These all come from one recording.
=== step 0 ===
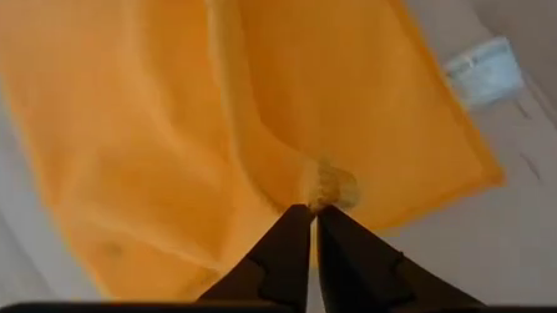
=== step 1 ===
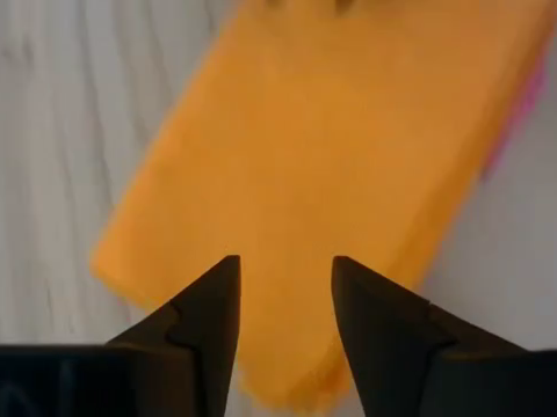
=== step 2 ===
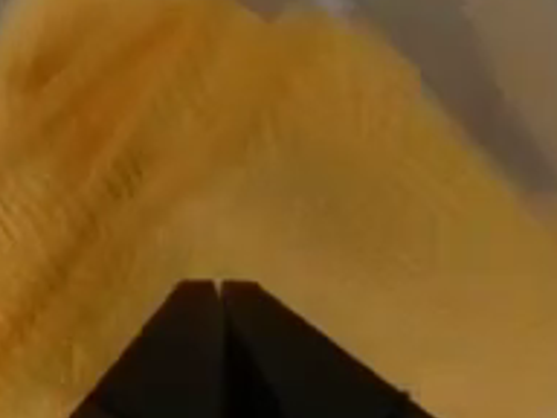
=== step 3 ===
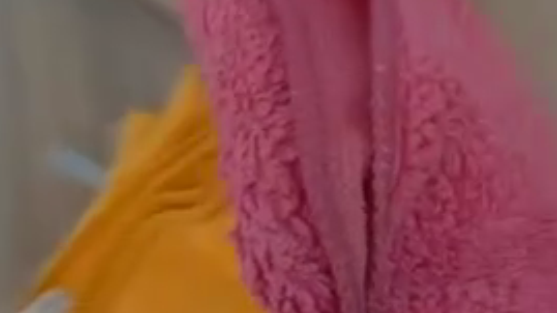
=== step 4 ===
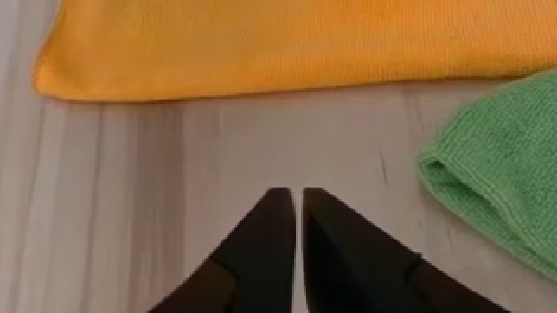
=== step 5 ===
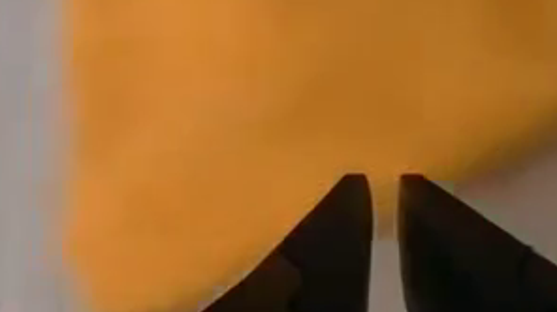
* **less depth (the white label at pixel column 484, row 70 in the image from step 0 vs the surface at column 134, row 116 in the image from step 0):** the white label at pixel column 484, row 70 in the image from step 0
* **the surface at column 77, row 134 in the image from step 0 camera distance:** 204 millimeters
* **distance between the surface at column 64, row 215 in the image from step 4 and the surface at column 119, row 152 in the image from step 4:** 42 millimeters
